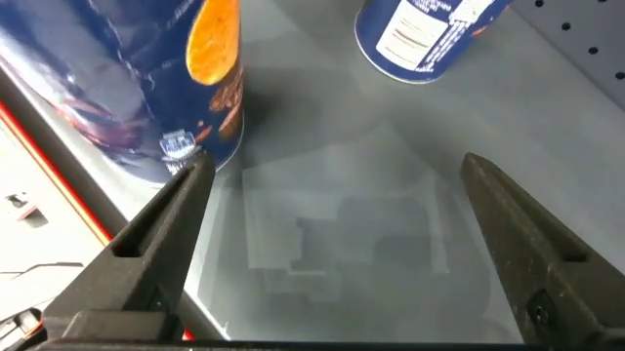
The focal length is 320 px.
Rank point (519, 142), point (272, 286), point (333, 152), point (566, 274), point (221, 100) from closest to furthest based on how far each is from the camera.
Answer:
point (566, 274) < point (221, 100) < point (272, 286) < point (333, 152) < point (519, 142)

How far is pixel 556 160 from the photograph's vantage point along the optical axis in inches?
7.85

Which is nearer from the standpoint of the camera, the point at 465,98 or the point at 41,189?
the point at 41,189

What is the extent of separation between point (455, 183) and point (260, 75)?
0.12 meters

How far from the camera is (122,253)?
79mm

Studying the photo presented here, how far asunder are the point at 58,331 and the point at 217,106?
69 millimetres

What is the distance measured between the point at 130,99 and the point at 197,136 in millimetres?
31

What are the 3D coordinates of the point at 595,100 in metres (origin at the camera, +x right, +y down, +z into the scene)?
(0.201, -0.052, 0.225)

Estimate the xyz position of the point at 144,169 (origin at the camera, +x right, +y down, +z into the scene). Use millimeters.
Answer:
(-63, -2, 122)

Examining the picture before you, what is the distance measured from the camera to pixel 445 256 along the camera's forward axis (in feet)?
0.53

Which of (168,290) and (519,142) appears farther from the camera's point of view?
(519,142)

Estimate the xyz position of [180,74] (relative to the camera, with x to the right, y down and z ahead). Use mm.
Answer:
(-31, -24, 77)

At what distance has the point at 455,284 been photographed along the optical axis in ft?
0.52

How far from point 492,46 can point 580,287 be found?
197 mm

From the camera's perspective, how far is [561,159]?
0.659 ft

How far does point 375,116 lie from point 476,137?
0.06 m

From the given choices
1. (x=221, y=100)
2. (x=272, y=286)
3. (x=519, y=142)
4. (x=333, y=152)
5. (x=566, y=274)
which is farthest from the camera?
(x=519, y=142)

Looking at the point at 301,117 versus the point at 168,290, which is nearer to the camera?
the point at 168,290

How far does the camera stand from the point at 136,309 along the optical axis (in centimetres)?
6.9

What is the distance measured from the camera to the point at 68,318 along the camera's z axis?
6.2 centimetres

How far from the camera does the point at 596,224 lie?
191 mm

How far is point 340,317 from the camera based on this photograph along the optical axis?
0.456ft

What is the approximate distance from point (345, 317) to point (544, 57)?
0.23 meters
